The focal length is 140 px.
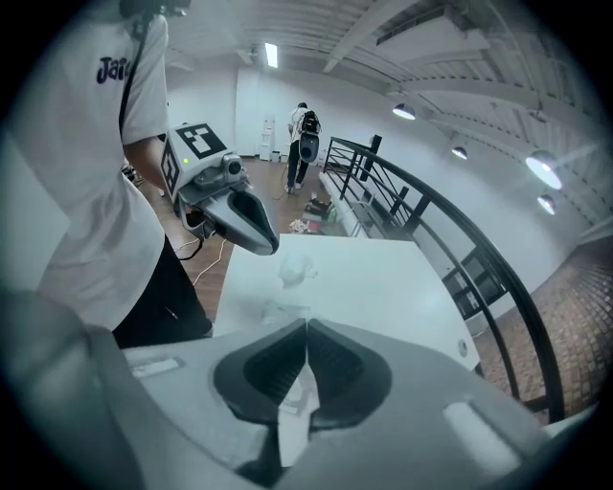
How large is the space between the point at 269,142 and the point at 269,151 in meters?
0.27

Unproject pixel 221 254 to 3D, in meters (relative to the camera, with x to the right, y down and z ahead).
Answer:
(-0.870, 0.075, 1.320)

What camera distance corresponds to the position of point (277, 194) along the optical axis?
7.839 feet

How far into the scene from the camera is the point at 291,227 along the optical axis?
1631 mm

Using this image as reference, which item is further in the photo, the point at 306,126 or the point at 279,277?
the point at 306,126

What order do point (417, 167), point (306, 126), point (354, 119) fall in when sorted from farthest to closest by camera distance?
point (417, 167), point (354, 119), point (306, 126)

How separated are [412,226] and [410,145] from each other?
16.134ft

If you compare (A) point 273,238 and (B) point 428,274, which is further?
(B) point 428,274

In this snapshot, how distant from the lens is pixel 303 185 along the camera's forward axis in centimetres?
286.5

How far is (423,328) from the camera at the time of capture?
0.34 metres

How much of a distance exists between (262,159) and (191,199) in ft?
14.77

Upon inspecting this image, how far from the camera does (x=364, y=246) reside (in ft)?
1.81

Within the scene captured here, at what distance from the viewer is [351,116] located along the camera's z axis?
10.771 feet

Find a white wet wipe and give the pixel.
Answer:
(290,408)

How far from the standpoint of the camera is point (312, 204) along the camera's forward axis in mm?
2020

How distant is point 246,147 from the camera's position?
3508 millimetres

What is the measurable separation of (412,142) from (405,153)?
464 mm

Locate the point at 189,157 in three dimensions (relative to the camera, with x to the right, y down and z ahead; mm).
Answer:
(-142, -106, 126)
